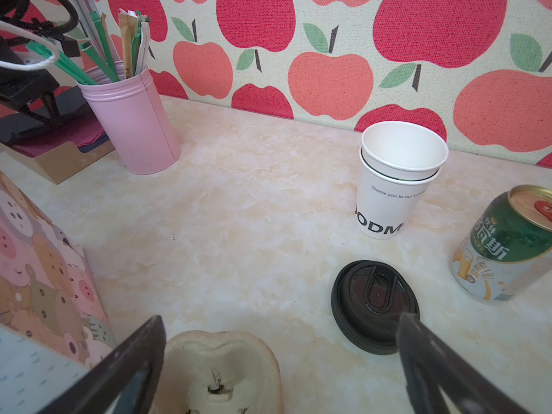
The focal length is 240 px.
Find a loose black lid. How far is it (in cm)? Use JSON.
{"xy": [367, 301], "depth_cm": 24.5}
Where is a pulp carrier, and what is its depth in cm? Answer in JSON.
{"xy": [220, 360], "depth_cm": 18.5}
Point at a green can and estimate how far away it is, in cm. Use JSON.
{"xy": [521, 242], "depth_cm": 20.6}
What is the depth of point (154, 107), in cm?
40.1
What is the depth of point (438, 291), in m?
0.276
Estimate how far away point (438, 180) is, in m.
0.398
